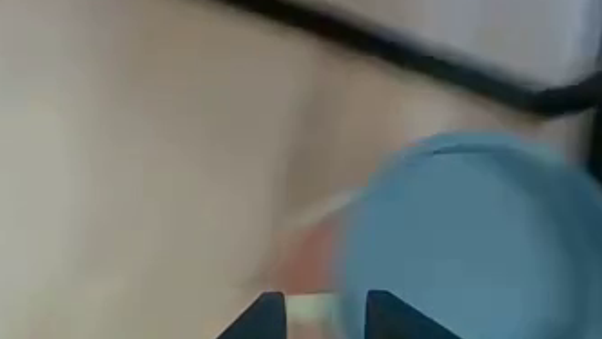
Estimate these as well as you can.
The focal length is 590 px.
Question: What's the z-distance of point <508, 193> from the camera in m?
Answer: Approximately 0.146 m.

Question: What's the z-distance of the grey-topped can at pixel <486, 272> from the camera in m?
Answer: Approximately 0.144 m.

Question: What's the z-distance of point <459, 256> from the camera in m?
Answer: Approximately 0.142 m.

Question: What's the z-distance of point <599, 256> from the camera in m?
Answer: Approximately 0.150 m.

Question: What's the z-distance of point <561, 116> from the camera in m?
Answer: Approximately 0.205 m.

Question: What's the z-distance of point <202, 325> from the camera in m?
Answer: Approximately 0.163 m.

Question: What's the range from the camera to point <425, 329> in m?
Answer: Approximately 0.086 m.

